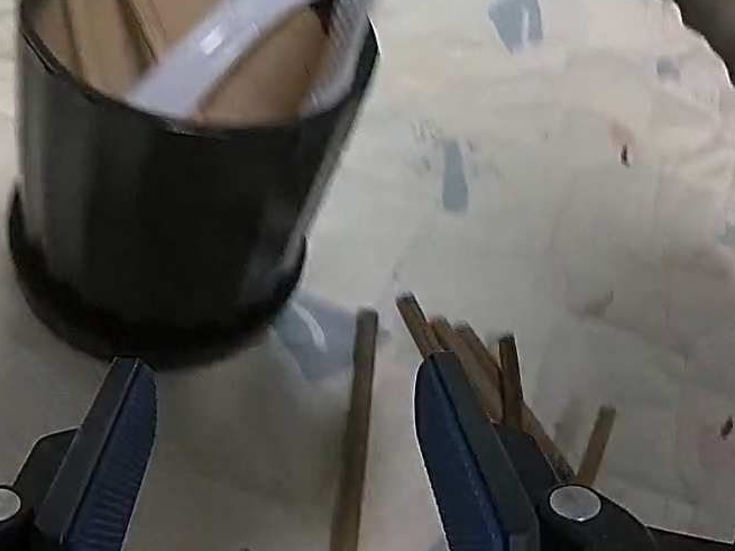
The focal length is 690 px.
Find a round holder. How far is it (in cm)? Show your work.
Pixel: (156, 239)
Edges: (18, 148), (314, 212)
Size in the image = √((314 − 18)² + (212 − 148)²) = 303 px
Real size ≈ 8.9 cm
Depth = focal length × real size / size in the image = 690 × 8.9 / 303 = 20.3 cm
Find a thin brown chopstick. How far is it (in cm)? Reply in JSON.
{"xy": [349, 507], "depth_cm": 21.1}
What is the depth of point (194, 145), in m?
0.159
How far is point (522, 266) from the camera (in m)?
0.305
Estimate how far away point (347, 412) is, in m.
0.236
